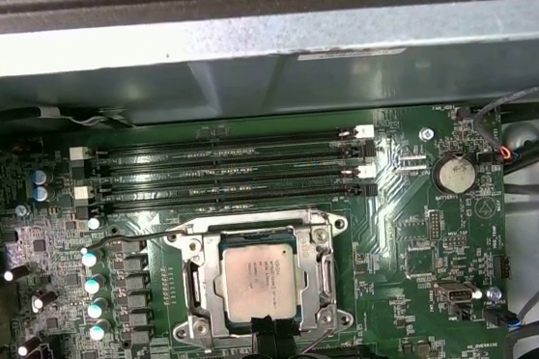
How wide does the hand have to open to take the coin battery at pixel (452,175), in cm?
2.4 centimetres
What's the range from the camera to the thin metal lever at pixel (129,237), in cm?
20.9 centimetres
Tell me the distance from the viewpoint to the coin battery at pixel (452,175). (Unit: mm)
209 millimetres
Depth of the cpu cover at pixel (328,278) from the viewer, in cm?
21.1 centimetres
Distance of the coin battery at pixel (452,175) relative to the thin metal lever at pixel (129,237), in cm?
18.1 centimetres
